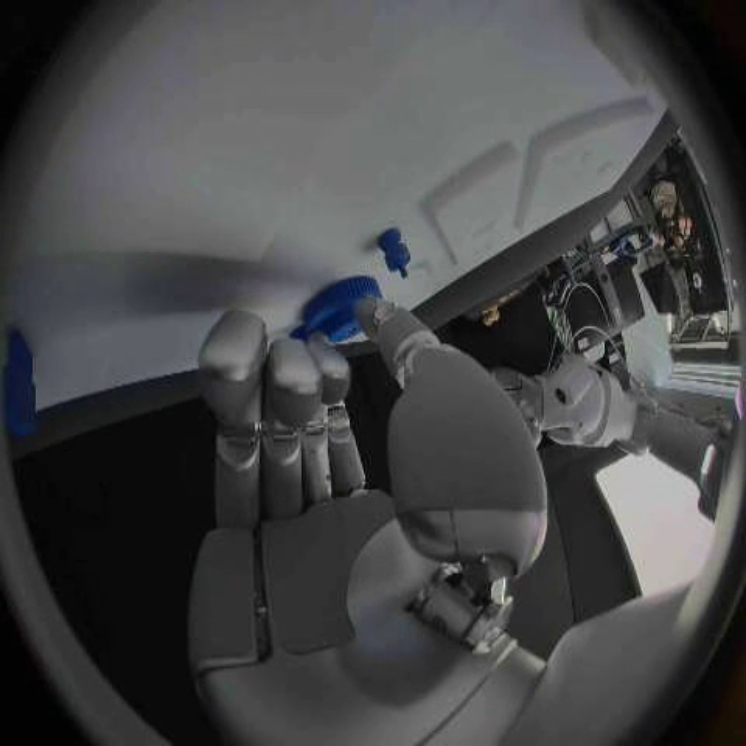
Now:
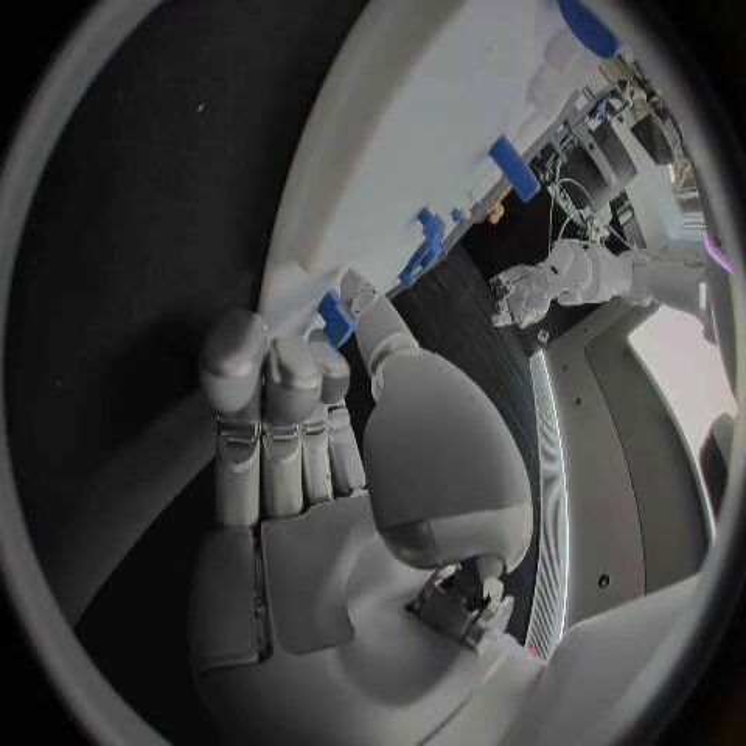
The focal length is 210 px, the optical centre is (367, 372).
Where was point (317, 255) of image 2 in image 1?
moved
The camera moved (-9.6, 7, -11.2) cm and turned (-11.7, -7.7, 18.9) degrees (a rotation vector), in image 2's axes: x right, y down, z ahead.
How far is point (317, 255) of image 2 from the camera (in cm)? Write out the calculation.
Match in image 1: it moved, so can't triangulate
Estimated depth ≈ 6.5 cm
